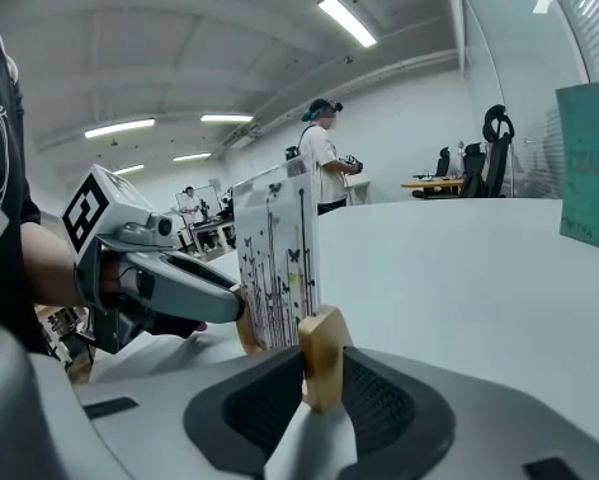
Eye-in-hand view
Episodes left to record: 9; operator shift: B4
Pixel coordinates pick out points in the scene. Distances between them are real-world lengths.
How far off is point (383, 121) from point (235, 159)?
Answer: Approx. 5.50m
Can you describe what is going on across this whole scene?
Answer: Grey grippers work at a white table, with a clear panel printed with thin stems and butterflies held upright between wooden pieces. Behind the table, a person in a white shirt and a cap stands side-on, and another person is further back. The room has white walls, strip lights on the ceiling and some dark office chairs near a glass wall.
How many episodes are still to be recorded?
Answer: 9 episodes
What's the 3D distance the point at pixel (273, 263) to point (378, 313)?
Answer: Approx. 0.12m
Where along the depth axis is the point at pixel (273, 263), counting from the camera?
Answer: Approx. 0.13m
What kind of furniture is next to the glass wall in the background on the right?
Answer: Dark office chairs
Give me the range from the camera to point (443, 156).
Answer: Approx. 2.70m
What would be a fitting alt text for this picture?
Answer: A gripper's view of a clear panel with a plant and butterfly print at a white table in a bright office-like room.
